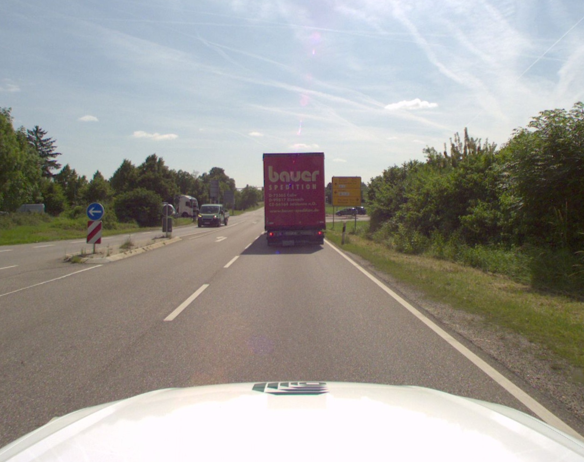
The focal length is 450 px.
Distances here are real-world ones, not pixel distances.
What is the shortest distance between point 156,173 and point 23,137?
30.5 m

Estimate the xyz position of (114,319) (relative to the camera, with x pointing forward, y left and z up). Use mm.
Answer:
(6465, 2527, -1236)

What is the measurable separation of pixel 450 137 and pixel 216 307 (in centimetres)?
2651

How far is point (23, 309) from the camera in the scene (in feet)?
23.5

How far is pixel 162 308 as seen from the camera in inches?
285

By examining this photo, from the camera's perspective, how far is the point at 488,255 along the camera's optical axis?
1216cm

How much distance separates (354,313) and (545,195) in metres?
5.97

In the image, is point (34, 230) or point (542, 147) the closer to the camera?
point (542, 147)

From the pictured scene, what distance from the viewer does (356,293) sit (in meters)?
8.50

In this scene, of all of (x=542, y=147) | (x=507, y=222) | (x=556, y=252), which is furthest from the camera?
(x=507, y=222)

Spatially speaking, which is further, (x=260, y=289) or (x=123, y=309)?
(x=260, y=289)

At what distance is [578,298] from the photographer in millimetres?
8158

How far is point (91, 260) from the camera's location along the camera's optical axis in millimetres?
13378

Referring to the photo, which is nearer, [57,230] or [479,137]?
[479,137]

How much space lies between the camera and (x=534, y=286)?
954cm

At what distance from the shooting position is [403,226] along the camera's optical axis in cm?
2028

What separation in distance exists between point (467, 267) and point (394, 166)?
25.1 metres

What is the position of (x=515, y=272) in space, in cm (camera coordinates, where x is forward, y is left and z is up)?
(1047, -509, -91)

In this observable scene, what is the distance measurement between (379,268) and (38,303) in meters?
7.78

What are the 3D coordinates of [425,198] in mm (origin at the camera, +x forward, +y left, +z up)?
(19644, -5746, 1401)

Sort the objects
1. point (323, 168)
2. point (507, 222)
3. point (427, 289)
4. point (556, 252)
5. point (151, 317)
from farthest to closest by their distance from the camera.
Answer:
point (323, 168) → point (507, 222) → point (556, 252) → point (427, 289) → point (151, 317)

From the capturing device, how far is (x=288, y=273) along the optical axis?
10936 mm

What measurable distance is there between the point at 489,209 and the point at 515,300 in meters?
6.74
